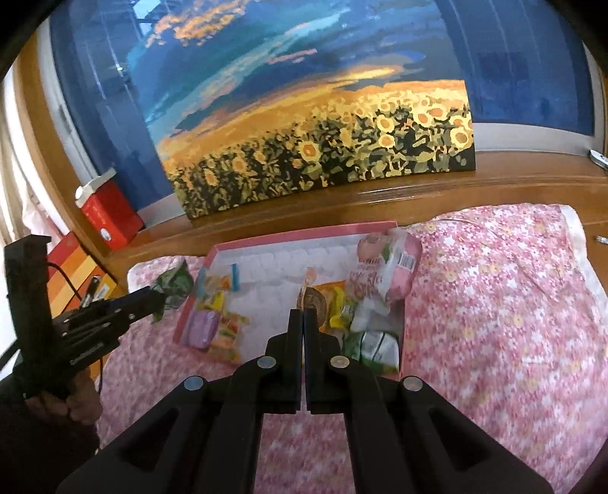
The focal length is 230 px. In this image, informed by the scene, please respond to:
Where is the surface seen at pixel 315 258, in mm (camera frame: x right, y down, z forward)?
(14, 5, 301)

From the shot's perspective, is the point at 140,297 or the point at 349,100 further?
the point at 349,100

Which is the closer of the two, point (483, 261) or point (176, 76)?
point (483, 261)

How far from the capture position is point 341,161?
0.283 metres

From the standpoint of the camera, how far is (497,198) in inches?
8.54

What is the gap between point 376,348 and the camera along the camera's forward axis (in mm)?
169

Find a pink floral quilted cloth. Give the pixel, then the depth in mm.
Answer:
(494, 304), 177 mm

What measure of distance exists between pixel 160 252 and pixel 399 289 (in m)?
0.458

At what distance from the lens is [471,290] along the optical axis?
0.200m

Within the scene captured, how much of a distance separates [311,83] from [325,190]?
14.6cm

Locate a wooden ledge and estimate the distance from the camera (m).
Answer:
(380, 198), 0.271 m

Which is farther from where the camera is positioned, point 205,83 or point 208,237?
point 208,237

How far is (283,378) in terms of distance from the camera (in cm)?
7.1

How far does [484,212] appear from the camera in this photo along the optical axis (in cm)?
22.2

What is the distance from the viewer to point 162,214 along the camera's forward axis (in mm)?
536

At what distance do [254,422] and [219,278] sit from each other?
30.2 centimetres

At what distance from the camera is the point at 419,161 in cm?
25.2

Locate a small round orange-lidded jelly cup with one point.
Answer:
(314, 302)

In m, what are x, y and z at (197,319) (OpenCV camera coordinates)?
(-0.149, 0.090, 0.290)

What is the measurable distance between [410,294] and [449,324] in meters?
0.056
